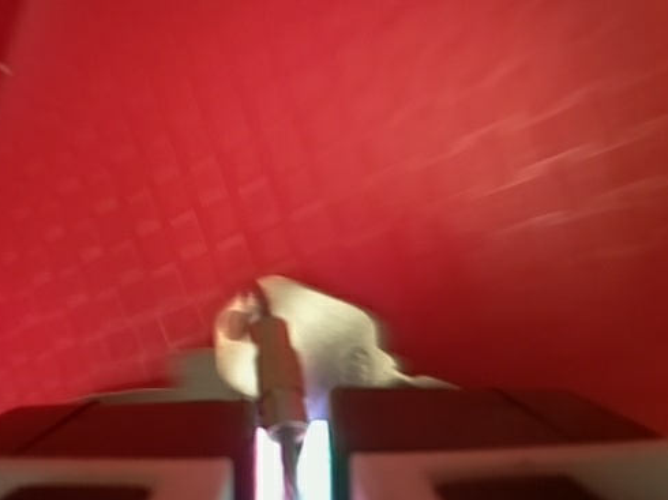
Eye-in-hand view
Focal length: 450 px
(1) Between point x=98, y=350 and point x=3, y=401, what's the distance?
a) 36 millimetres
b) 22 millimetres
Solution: a) 36 millimetres
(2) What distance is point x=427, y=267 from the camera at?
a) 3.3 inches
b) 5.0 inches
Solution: a) 3.3 inches
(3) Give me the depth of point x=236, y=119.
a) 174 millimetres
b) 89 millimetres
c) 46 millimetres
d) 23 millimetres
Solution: b) 89 millimetres
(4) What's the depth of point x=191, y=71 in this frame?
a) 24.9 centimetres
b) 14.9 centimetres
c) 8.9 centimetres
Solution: c) 8.9 centimetres
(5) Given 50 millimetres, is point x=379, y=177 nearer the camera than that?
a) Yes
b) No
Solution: b) No
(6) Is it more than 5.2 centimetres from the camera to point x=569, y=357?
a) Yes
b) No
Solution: a) Yes
